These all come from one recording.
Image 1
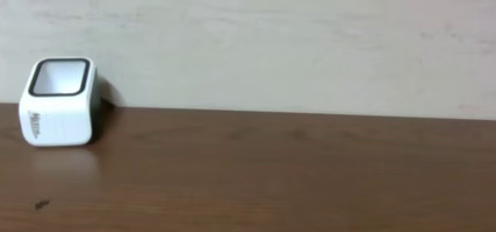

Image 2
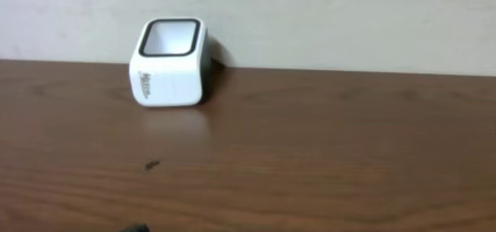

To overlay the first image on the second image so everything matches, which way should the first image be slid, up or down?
up
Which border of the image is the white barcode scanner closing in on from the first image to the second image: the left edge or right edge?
right edge
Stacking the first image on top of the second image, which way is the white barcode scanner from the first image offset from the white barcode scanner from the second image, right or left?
left
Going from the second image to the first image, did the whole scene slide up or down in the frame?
down
